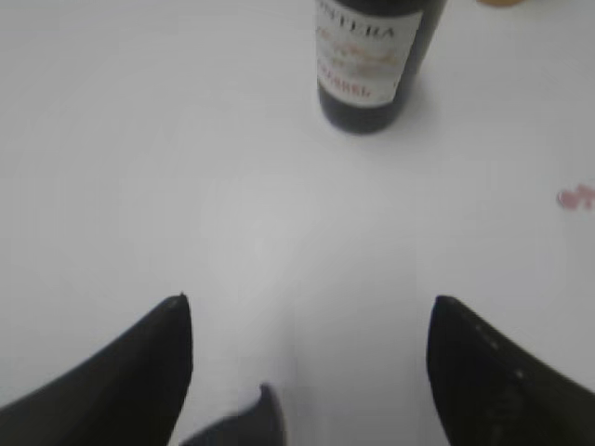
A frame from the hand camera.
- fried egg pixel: Not in view
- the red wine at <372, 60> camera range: 20.4 centimeters
